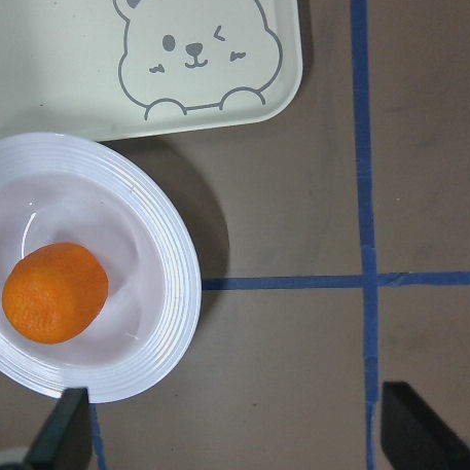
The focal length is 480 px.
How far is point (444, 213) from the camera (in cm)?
31.9
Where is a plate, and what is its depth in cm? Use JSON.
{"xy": [38, 189], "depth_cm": 36.5}
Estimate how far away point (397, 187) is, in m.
0.32
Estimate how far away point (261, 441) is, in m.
0.41
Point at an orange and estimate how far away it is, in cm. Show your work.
Pixel: (55, 294)
Edge pixels: (13, 324), (97, 261)
Span in pixels = sqrt((97 - 13)^2 + (324 - 261)^2) = 105 px
True span ≈ 7.6 cm
Distance from the camera = focal length * true span / span in pixels = 480 * 7.6 / 105 = 34.7 cm
